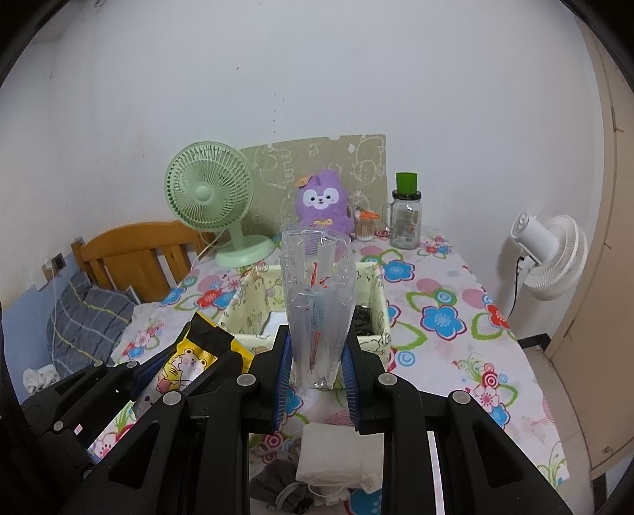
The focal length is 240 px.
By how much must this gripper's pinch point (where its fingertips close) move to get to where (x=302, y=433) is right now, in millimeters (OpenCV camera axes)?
(-14, 128, 78)

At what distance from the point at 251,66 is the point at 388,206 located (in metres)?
0.578

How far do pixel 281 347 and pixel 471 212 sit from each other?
774mm

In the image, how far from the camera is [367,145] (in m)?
0.590

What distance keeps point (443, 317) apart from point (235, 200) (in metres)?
0.468

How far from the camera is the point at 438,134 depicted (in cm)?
54.0

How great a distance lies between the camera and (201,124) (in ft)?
1.889

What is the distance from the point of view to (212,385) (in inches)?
4.01

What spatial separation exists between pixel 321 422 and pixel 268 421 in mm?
223

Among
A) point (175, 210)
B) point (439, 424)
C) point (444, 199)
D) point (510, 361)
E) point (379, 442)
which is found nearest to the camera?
point (439, 424)

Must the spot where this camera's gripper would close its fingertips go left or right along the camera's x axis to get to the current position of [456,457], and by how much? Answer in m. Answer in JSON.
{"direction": "right", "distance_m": 0.039}

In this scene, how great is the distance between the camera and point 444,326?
1.135 ft

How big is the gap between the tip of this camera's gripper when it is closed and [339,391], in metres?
0.191

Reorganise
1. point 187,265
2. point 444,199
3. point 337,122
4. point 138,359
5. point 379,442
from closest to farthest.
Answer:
1. point 379,442
2. point 138,359
3. point 337,122
4. point 444,199
5. point 187,265

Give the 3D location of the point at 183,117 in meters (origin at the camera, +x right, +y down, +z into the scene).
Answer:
(-0.406, -0.475, 0.562)

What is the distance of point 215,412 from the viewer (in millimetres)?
60

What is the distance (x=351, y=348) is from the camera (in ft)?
0.324

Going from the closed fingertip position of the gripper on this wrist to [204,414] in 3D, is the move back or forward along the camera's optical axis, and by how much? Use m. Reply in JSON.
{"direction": "back", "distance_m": 0.065}

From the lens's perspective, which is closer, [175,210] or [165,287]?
[175,210]

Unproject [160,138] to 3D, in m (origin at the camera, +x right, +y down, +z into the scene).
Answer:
(-0.508, -0.435, 0.594)

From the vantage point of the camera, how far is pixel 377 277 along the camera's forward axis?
0.319m

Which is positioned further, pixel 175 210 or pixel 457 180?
pixel 457 180

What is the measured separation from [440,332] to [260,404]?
34.4cm

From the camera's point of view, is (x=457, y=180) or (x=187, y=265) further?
(x=187, y=265)

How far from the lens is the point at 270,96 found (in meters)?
0.534

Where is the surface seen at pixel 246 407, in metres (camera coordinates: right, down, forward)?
(-0.022, 0.044, 0.068)

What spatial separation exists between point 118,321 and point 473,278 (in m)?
1.155
